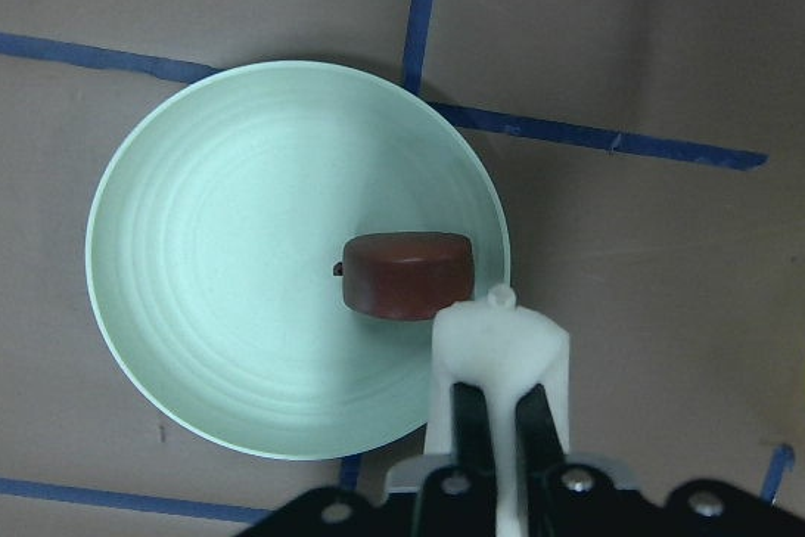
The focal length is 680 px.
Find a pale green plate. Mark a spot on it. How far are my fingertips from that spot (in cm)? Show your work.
Where the fingertips would meet: at (496, 430), depth ≈ 16.0 cm
Pale green plate: at (230, 201), depth ≈ 33.5 cm
Forward = object depth − fingertip depth = 33.5 − 16.0 = 17.5 cm
Right of the fingertips ≈ -11.6 cm
Down from the fingertips ≈ -5.0 cm
Total distance = √(forward² + right² + down²) = √(17.5² + (-11.6)² + (-5.0)²) = 21.6 cm
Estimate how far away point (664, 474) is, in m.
0.386
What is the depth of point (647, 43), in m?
0.334
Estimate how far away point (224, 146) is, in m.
0.328
